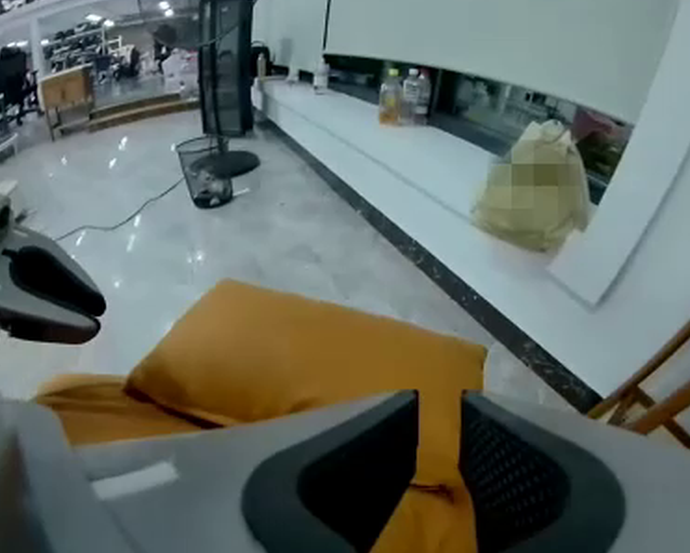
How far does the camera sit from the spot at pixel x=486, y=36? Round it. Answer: 56 centimetres
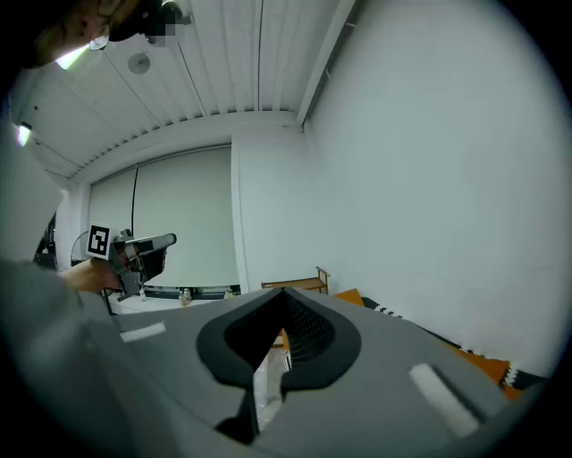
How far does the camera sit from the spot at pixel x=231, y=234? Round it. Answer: 162 centimetres
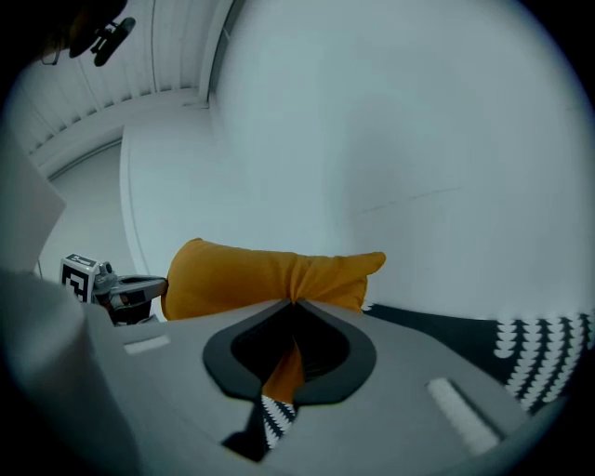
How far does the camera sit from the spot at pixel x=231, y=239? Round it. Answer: 119 centimetres
